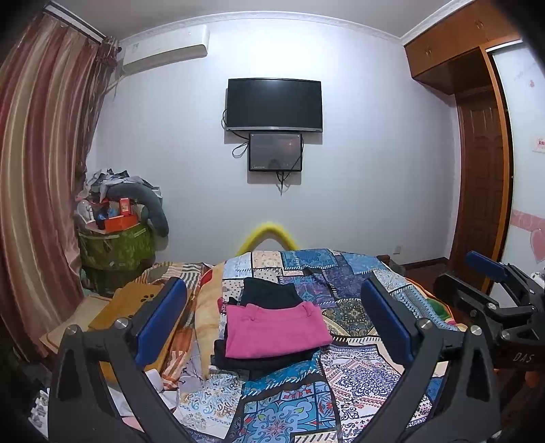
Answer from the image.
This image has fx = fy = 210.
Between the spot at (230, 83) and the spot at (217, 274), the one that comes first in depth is the spot at (217, 274).
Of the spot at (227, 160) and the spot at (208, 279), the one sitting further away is the spot at (227, 160).
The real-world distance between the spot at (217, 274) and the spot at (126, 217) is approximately 0.9 m.
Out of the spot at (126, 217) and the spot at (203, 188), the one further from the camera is the spot at (203, 188).
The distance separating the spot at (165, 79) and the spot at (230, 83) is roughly 0.6 m.
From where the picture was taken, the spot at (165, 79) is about 1.3 m away.
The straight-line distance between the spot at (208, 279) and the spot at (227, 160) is 1.0 m.
